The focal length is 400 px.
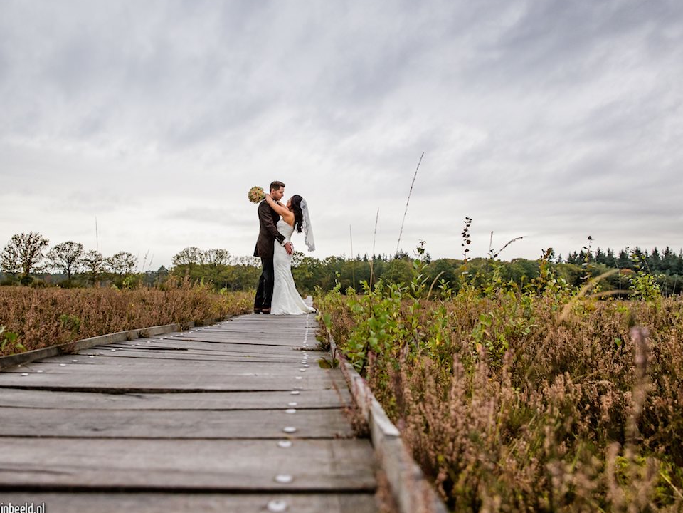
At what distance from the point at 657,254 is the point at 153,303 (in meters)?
97.7

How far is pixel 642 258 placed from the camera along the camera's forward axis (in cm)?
658

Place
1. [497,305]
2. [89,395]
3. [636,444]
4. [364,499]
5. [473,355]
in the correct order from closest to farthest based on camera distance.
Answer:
[364,499], [89,395], [636,444], [473,355], [497,305]

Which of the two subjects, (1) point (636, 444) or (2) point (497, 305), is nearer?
(1) point (636, 444)

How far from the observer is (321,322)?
6519 mm

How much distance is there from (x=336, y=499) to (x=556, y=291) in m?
5.28

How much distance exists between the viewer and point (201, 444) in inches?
61.4

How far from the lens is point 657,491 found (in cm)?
222

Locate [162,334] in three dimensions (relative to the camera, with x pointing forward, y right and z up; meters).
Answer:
(5.26, -2.42, -1.06)

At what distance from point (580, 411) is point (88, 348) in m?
4.42

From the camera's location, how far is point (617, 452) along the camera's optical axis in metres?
2.79

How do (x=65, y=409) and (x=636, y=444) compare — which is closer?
(x=65, y=409)

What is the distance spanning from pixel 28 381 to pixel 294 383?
5.70 ft

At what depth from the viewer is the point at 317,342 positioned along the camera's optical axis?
4598mm

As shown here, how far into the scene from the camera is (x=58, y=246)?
4745 centimetres

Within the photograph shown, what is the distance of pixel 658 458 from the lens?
2.50 m

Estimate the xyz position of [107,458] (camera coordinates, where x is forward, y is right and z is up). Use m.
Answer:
(1.41, -0.85, -0.73)

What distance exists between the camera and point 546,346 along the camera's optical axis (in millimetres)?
3874

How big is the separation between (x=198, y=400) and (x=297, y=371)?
0.93 meters

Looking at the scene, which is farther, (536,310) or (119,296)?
(119,296)

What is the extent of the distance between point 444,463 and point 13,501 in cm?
144

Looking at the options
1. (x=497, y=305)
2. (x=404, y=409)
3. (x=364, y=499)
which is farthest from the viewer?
(x=497, y=305)

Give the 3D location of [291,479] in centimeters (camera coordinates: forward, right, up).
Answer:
(129, -17, -73)
